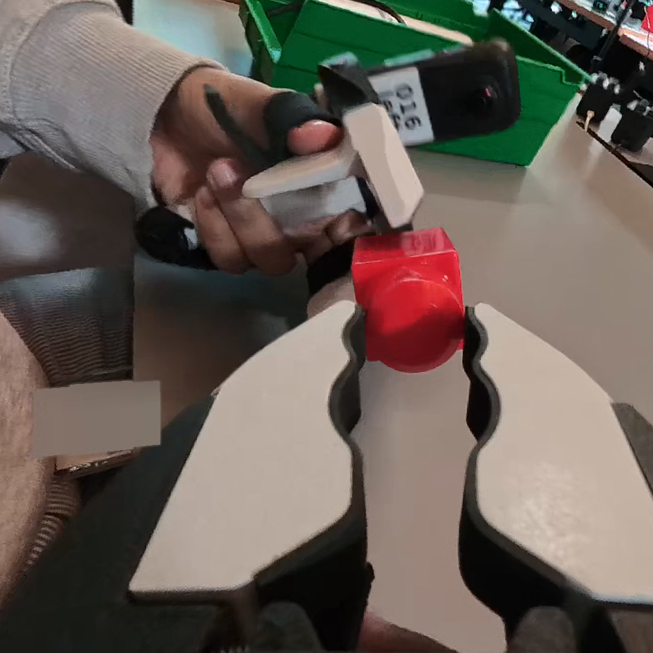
From where the picture was taken, the green bin near (401, 34) is about 413 mm away.
From where the picture was taken, the surface at (221, 51) is about 556 mm away.
From where the picture was taken, the surface at (394, 615) is about 181 mm away.
From where the picture was taken, the red block near (410, 310) is about 136 mm away.
From where the picture was taken, the grey table near (635, 289) is about 391 mm away.
